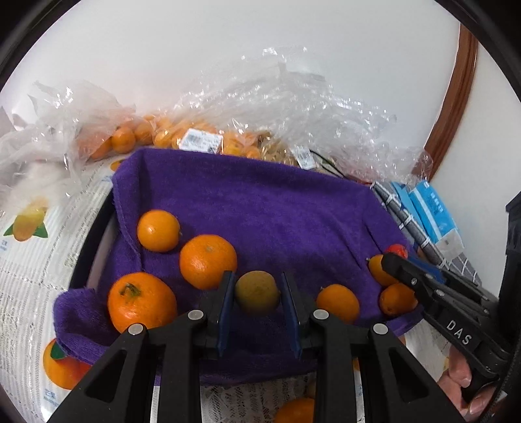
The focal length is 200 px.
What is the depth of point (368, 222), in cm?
24.7
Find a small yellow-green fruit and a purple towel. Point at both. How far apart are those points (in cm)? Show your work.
Small yellow-green fruit: at (257, 292), depth ≈ 10.4 cm
Purple towel: at (260, 208), depth ≈ 21.8 cm
Difference in the image plane ≈ 5.5 cm
Depth difference = 21.8 − 10.4 = 11.4 cm
Distance = √(difference in the image plane² + depth difference²) = √(5.5² + 11.4²) = 12.7 cm
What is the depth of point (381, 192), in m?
0.258
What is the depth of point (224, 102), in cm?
28.5
